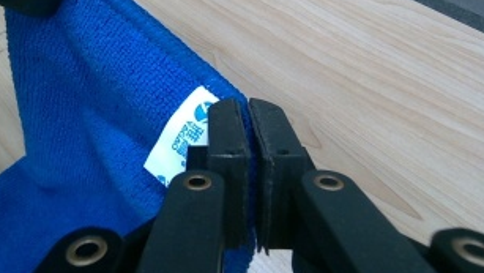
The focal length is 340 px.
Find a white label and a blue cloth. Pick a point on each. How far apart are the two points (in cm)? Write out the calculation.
White label: pixel (186, 130), depth ≈ 9.5 cm
Blue cloth: pixel (107, 71), depth ≈ 11.3 cm
Gap in the image plane ≈ 3.3 cm
Depth gap = 11.3 − 9.5 = 1.8 cm
Straight-line distance = √(gap in the image plane² + depth gap²) = √(3.3² + 1.8²) = 3.8 cm
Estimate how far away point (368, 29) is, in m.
0.298
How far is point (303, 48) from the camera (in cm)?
28.7
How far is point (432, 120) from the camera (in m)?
0.246
